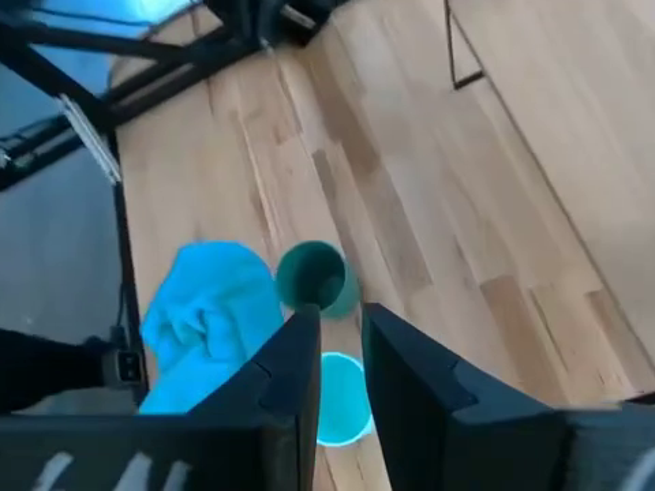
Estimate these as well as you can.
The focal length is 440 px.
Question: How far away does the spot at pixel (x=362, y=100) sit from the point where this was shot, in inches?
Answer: Roughly 24.5 inches

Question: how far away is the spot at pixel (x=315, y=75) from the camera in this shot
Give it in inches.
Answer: Roughly 26.1 inches

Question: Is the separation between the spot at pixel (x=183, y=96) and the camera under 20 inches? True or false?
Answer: False

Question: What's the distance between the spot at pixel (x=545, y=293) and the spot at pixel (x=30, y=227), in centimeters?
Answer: Roughly 227.5 centimeters

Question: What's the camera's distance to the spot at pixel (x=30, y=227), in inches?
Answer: Roughly 80.0 inches

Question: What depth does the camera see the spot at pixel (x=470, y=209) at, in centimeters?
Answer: Roughly 53.2 centimeters

